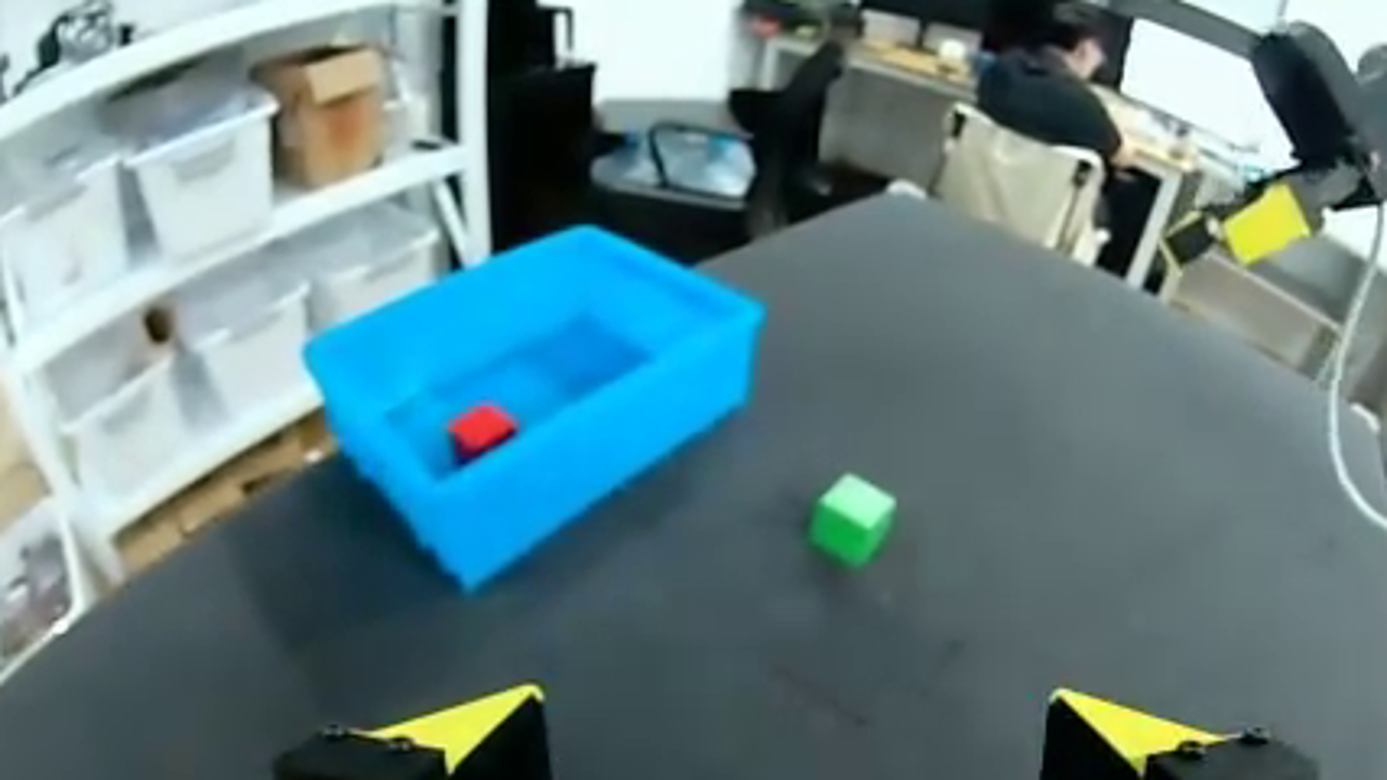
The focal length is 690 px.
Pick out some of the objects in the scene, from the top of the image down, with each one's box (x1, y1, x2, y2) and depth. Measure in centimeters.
1. cardboard box: [253, 49, 387, 188], 97.2 cm
2. beige chair: [932, 104, 1104, 263], 169.1 cm
3. white plastic bin: [292, 205, 445, 332], 123.7 cm
4. blue plastic bin: [305, 228, 763, 588], 46.2 cm
5. white plastic bin: [175, 270, 309, 416], 102.6 cm
6. red cube: [448, 403, 516, 465], 34.0 cm
7. green cube: [809, 474, 897, 566], 34.0 cm

